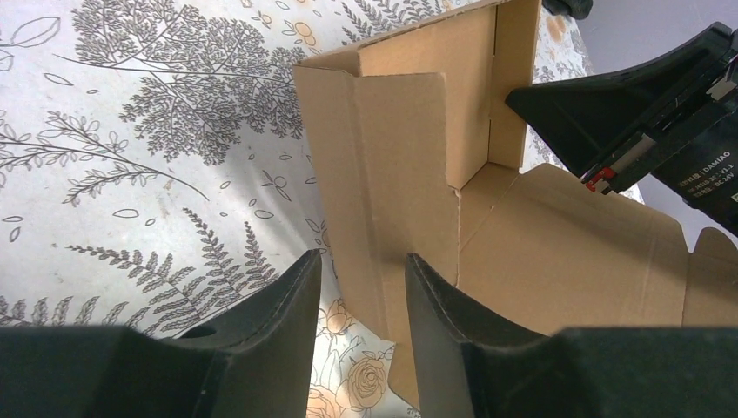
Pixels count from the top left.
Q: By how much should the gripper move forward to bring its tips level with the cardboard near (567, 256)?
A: About 58 mm along the axis.
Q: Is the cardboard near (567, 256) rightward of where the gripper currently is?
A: yes
